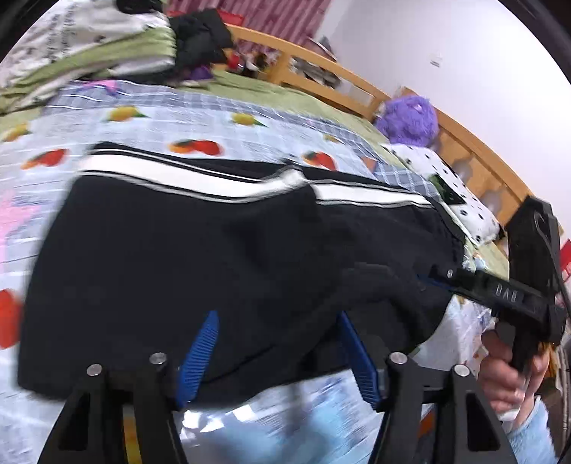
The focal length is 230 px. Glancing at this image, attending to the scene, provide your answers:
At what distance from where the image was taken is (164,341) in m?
0.125

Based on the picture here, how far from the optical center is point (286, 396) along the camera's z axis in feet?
0.441

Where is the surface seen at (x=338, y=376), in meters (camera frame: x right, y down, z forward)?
(0.044, 0.116, 0.160)

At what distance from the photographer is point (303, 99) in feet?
3.121

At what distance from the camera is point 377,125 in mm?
1291

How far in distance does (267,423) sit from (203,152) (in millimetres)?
341

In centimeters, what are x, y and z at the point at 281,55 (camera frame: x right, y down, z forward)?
(-0.9, -83.8, 87.1)

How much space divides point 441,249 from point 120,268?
49.2cm

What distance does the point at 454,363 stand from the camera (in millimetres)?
219

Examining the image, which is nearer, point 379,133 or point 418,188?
point 418,188

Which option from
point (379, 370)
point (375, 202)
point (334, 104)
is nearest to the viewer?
point (379, 370)

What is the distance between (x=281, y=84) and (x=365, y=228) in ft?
3.342

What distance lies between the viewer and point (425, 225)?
42.6 cm

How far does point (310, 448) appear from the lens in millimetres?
109

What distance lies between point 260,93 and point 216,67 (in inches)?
11.62

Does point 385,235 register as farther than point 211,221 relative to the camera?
Yes

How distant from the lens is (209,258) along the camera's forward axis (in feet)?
0.591

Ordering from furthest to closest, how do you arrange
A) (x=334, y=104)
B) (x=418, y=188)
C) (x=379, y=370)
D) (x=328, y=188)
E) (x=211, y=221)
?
(x=334, y=104) > (x=418, y=188) > (x=328, y=188) > (x=211, y=221) > (x=379, y=370)

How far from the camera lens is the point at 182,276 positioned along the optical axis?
0.527 feet

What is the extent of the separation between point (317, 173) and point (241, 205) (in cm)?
16.6

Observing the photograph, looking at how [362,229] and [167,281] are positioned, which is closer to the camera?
[167,281]

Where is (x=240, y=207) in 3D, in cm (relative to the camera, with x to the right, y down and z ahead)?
(-4.4, -2.4, 22.6)

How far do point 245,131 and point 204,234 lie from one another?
30.1cm
